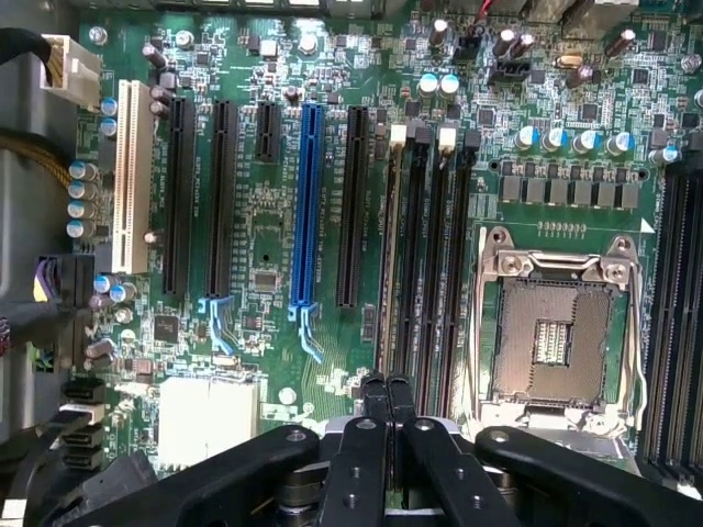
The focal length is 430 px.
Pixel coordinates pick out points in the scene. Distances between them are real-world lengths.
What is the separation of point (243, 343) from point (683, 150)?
8.62 inches

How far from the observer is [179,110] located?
0.19 meters

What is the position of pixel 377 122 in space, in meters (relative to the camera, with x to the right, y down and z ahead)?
(0.012, -0.067, 0.198)

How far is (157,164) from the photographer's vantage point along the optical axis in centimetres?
20.3

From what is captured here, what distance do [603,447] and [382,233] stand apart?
5.40 inches

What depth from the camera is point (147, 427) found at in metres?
0.21

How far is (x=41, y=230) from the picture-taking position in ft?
0.64

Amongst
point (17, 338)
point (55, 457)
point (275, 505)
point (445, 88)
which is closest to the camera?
point (275, 505)

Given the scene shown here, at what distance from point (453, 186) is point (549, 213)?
46 millimetres

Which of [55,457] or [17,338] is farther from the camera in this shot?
[55,457]

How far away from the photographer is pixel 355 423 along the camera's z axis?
0.11 metres

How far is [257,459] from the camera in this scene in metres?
0.09

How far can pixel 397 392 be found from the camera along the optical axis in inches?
5.58

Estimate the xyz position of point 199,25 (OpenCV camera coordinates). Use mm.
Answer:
(-71, -113, 200)

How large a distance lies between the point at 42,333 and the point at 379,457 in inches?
5.11

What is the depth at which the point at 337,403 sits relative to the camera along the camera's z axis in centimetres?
20.6

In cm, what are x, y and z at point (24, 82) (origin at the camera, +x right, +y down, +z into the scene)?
(-14.3, -8.1, 18.8)

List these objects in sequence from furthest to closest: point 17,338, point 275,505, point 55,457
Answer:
point 55,457 → point 17,338 → point 275,505

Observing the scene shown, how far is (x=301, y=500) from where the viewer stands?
0.10m

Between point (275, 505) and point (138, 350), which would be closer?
point (275, 505)

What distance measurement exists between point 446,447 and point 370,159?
137 millimetres

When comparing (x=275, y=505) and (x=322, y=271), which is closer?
(x=275, y=505)

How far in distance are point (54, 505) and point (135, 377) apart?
0.201ft
